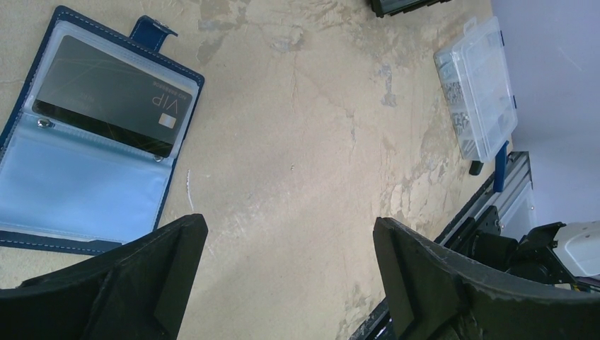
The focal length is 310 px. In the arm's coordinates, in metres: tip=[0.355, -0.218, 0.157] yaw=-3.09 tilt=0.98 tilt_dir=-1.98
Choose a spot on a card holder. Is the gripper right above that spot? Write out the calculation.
Card holder: pixel (90, 149)
Spot straight below the gripper: (202, 199)
Offset right in the picture ≈ -0.082 m
Offset up in the picture ≈ 0.039 m
Picture right, in the arm's axes = (cos(yaw), sin(yaw)) = (cos(-3.09), sin(-3.09)) = (-0.999, -0.052)
Picture up, in the arm's axes = (-sin(yaw), cos(yaw)) = (0.052, -0.999)
Move = offset right × picture right + offset up × picture up = -0.082 × (-0.999, -0.052) + 0.039 × (0.052, -0.999) = (0.084, -0.035) m
Target = tip + move = (0.355, -0.218) + (0.084, -0.035) = (0.439, -0.253) m
Length of the move = √(0.084² + (-0.035)²) = 0.091 m
Lined up (within 0.02 m)? 0.091 ≥ 0.02, so no
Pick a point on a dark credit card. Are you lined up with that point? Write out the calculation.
Dark credit card: pixel (98, 95)
Spot straight below the gripper: (202, 199)
Offset right in the picture ≈ -0.077 m
Offset up in the picture ≈ 0.076 m
Picture right, in the arm's axes = (cos(yaw), sin(yaw)) = (cos(-3.09), sin(-3.09)) = (-0.999, -0.052)
Picture up, in the arm's axes = (-sin(yaw), cos(yaw)) = (0.052, -0.999)
Move = offset right × picture right + offset up × picture up = -0.077 × (-0.999, -0.052) + 0.076 × (0.052, -0.999) = (0.081, -0.072) m
Target = tip + move = (0.355, -0.218) + (0.081, -0.072) = (0.436, -0.290) m
Length of the move = √(0.081² + (-0.072)²) = 0.108 m
Lined up (within 0.02 m)? 0.108 ≥ 0.02, so no
